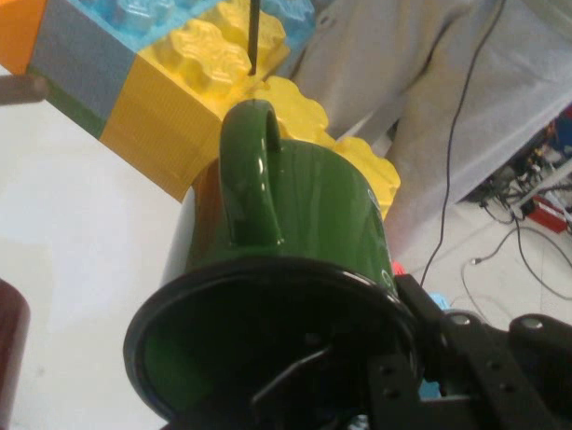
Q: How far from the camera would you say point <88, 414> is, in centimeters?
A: approximately 41.7 centimeters
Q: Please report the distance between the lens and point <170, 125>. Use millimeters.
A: approximately 871 millimeters
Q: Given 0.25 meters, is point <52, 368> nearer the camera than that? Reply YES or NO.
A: NO
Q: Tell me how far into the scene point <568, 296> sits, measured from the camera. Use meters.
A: approximately 2.186 meters
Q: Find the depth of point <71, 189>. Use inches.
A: approximately 20.4 inches
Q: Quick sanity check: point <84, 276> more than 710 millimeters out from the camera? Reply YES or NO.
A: NO
